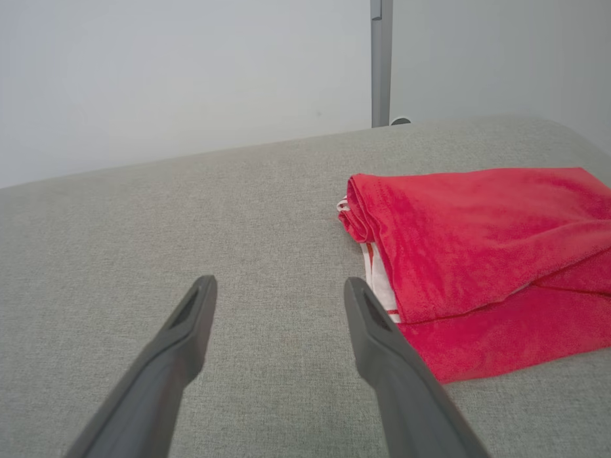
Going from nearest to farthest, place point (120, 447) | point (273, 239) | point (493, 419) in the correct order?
point (120, 447) < point (493, 419) < point (273, 239)

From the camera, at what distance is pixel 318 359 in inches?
8.46

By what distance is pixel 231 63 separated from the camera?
1.902 ft

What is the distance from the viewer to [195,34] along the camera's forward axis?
0.55 m

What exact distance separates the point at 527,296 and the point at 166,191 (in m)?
0.36

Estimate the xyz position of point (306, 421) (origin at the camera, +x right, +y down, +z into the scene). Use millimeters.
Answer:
(1, 115, 192)

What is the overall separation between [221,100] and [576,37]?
692 mm

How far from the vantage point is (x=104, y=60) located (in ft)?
1.86

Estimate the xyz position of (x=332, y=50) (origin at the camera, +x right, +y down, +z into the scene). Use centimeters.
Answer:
(4.7, -31.4, 57.0)

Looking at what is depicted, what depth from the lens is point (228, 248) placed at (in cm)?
29.3

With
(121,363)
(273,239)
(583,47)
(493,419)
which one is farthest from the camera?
(583,47)

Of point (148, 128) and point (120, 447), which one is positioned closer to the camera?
point (120, 447)

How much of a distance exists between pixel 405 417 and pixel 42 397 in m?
0.28

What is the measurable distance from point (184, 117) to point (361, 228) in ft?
1.75

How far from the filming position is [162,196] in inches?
14.69

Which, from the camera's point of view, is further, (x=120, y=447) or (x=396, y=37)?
(x=396, y=37)

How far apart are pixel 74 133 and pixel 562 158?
0.84m

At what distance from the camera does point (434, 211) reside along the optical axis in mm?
235

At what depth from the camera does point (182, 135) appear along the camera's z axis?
0.67 meters

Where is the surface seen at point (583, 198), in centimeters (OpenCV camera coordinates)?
(20.1, -2.2, 24.5)

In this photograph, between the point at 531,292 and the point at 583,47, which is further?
the point at 583,47

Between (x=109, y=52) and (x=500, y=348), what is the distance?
0.72 meters

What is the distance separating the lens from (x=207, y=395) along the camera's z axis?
0.678ft
